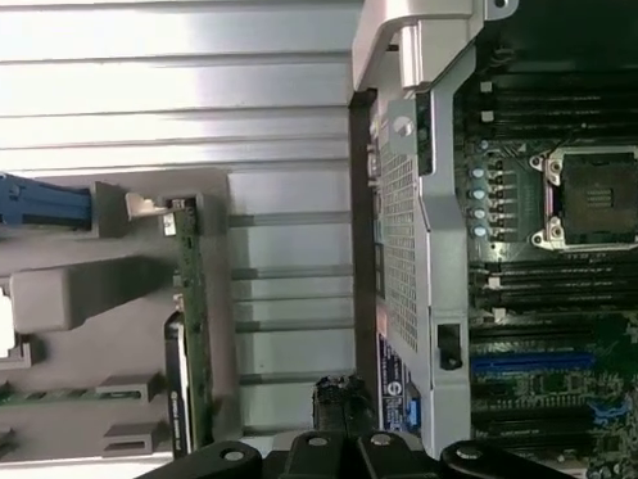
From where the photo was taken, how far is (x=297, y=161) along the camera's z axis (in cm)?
37.7

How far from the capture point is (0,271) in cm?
36.4

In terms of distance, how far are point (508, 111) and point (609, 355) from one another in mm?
193

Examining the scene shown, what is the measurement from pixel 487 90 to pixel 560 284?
14.8 centimetres

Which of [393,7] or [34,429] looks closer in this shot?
[393,7]

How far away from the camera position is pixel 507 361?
363mm

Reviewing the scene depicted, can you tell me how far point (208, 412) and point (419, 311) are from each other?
173mm

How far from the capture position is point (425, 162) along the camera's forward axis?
0.227 meters

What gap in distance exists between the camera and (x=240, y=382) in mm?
379

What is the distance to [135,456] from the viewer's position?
1.150 ft

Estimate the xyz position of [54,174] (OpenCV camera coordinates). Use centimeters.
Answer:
(-19.7, -4.9, 37.4)

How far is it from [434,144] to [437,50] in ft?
0.129

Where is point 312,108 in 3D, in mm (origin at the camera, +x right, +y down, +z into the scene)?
(-5, -97, 376)

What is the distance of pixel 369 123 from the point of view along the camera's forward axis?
0.360 m

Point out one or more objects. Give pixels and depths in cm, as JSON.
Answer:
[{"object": "gpu", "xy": [193, 320], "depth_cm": 30.6}]

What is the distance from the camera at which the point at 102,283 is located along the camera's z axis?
10.89 inches

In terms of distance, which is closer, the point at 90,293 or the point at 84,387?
the point at 90,293

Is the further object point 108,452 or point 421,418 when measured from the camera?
point 108,452
